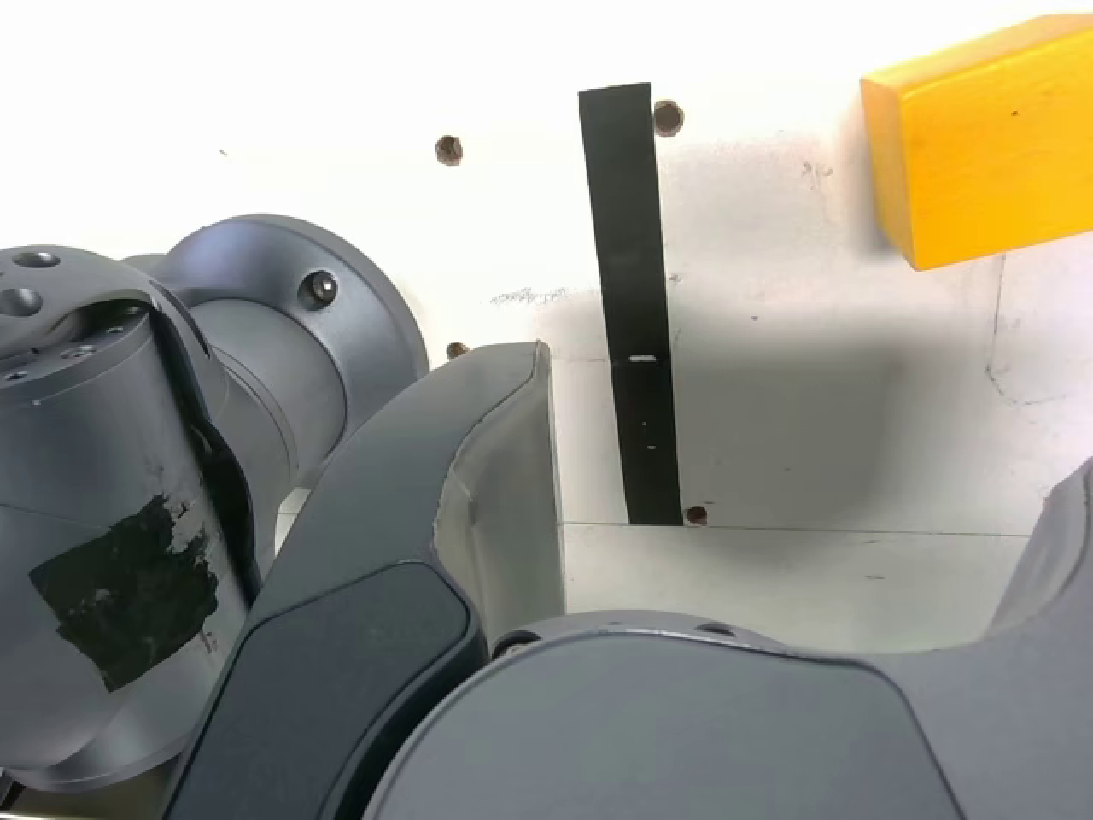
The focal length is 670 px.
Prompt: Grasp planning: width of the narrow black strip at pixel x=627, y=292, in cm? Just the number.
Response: 2.0

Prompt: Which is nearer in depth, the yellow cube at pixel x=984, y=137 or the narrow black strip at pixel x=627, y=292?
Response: yellow cube

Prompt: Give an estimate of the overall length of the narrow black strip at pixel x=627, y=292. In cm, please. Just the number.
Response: 14.8

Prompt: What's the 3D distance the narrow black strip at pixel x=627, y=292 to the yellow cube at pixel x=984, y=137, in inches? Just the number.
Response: 3.9

